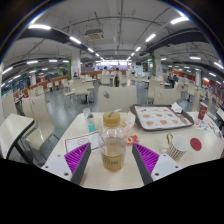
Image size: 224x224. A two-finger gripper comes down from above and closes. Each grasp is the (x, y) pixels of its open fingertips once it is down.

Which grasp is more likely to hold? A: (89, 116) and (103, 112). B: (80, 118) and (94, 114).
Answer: B

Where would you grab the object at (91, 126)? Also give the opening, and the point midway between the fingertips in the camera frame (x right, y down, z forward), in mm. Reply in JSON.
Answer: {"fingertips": [[82, 119], [94, 115]], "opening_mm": 56, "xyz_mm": [-108, 27, 381]}

